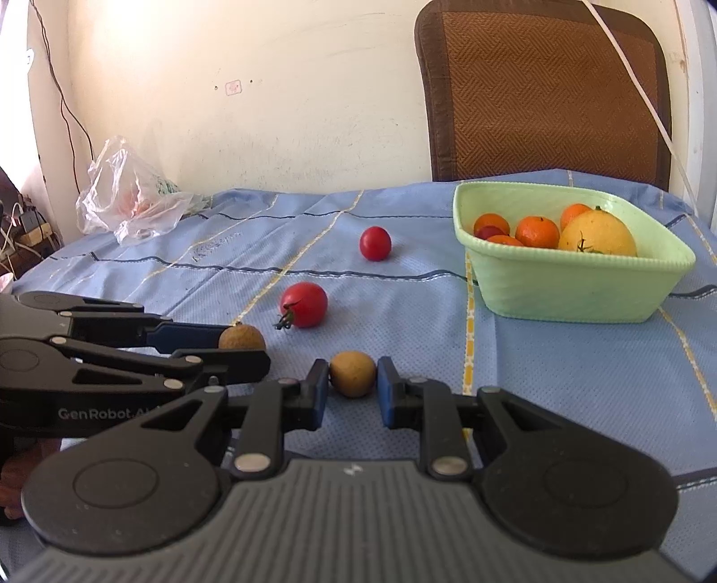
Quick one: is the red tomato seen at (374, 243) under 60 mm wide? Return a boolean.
True
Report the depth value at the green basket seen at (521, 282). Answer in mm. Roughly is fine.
169 mm
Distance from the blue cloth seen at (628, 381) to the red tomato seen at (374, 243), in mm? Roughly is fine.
217 mm
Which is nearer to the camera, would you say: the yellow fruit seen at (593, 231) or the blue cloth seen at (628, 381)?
The blue cloth
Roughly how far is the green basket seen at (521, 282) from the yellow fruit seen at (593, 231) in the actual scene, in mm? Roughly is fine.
69 mm
